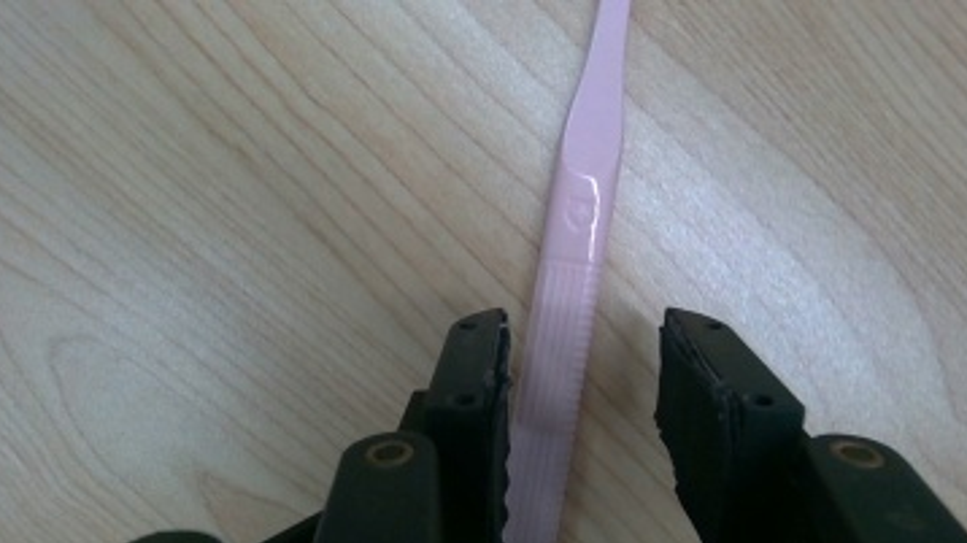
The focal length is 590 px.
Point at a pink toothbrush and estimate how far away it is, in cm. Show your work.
Location: (565, 290)
Opposite edges: (531, 320), (590, 330)
Apparent size = sqrt((590 - 531)^2 + (330 - 320)^2) = 60 px
Physical size: about 1.2 cm
Depth = focal length * physical size / apparent size = 590 * 1.2 / 60 = 11.8 cm
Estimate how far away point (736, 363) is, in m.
0.08
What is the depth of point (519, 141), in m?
0.12
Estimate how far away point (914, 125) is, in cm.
11.7
